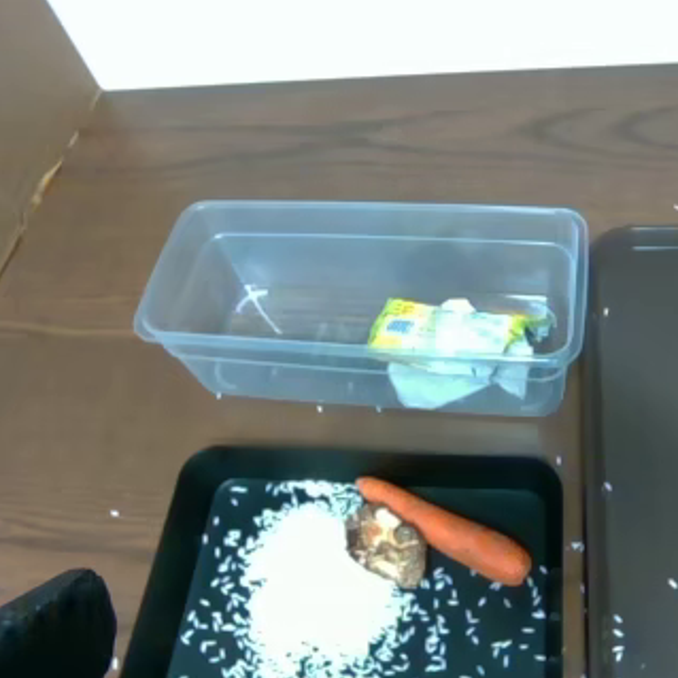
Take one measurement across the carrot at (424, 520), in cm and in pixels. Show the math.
Physical span ~ 13.1 cm
Edge pixels: (359, 488), (528, 572)
Span in pixels = sqrt((528 - 359)**2 + (572 - 488)**2) = 189 px
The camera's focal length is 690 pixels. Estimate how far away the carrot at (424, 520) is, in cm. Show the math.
Depth = focal length * physical span / span in pixels = 690 * 13.1 / 189 = 47.8 cm
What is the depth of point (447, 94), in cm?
73.9
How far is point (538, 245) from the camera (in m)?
0.524
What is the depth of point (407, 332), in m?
0.541
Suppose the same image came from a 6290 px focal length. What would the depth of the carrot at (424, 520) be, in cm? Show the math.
Depth = focal length * physical span / span in pixels = 6290 * 13.1 / 189 = 436.0 cm
